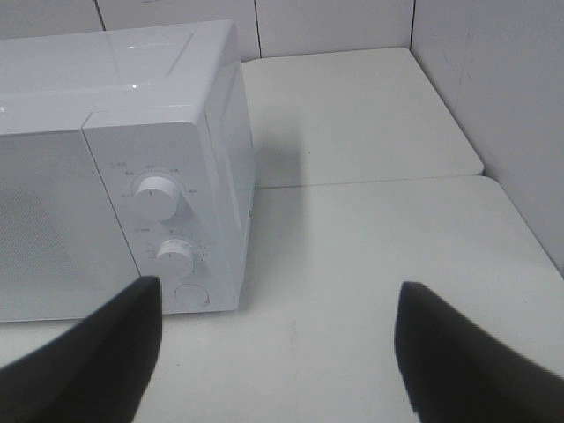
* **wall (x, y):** <502, 106>
